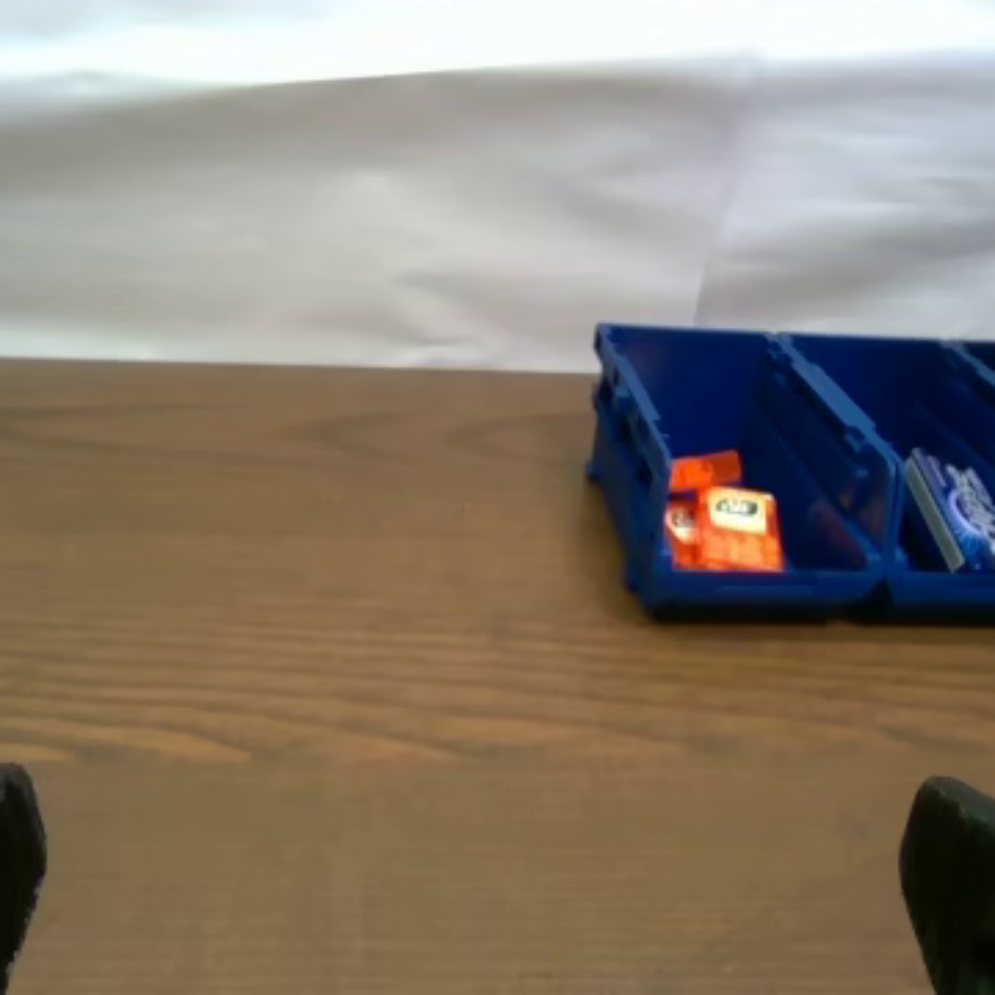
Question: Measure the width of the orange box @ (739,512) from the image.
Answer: 3.5 cm.

